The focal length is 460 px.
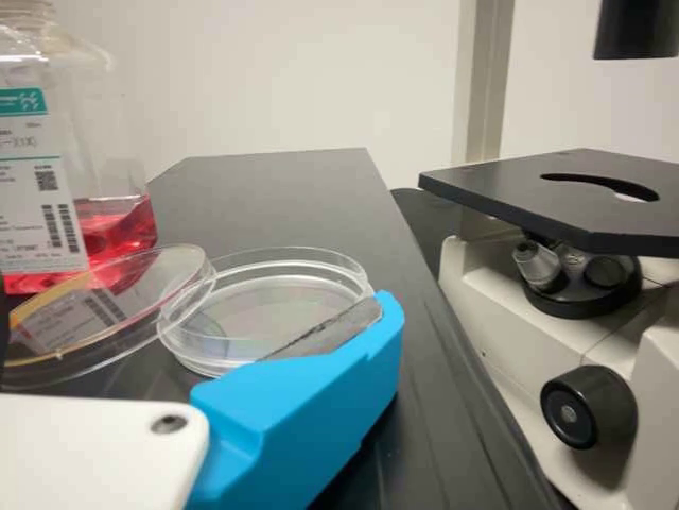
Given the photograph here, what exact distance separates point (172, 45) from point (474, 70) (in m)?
0.80

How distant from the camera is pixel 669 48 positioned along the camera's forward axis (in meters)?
0.27

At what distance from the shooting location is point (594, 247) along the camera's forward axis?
0.23 meters

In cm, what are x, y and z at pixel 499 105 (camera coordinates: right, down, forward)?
(13.7, -12.8, 40.2)

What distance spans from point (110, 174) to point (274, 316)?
0.12m

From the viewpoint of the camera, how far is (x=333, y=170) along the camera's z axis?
50.3 centimetres

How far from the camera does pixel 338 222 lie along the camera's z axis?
13.27 inches

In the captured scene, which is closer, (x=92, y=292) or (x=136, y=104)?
(x=92, y=292)

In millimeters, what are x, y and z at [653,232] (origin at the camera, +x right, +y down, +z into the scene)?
(149, -10, 223)

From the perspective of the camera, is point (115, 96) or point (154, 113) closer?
point (115, 96)

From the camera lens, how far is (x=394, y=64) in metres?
1.02

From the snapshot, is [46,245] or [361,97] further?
[361,97]

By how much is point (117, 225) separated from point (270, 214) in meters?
0.13

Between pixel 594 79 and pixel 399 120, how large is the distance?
0.43 meters

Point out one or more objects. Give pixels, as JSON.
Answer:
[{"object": "clear petri dish", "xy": [271, 308]}]

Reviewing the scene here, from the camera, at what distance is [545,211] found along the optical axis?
25.7 cm

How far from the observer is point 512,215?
272 mm

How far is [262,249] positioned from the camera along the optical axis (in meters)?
0.30
